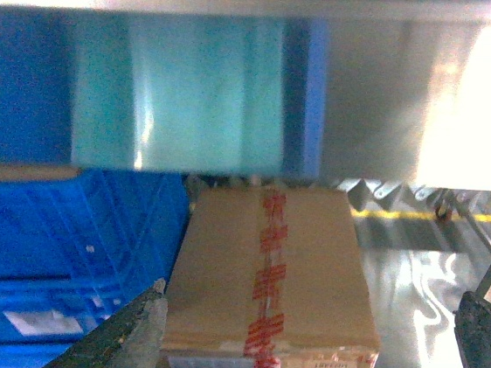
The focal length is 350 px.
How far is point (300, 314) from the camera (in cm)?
61.1
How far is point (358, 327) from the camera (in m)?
0.592
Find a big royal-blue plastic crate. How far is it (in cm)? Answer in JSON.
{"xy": [84, 242], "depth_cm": 44.0}
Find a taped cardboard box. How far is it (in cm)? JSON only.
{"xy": [268, 292], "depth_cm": 64.6}
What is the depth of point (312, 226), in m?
0.785
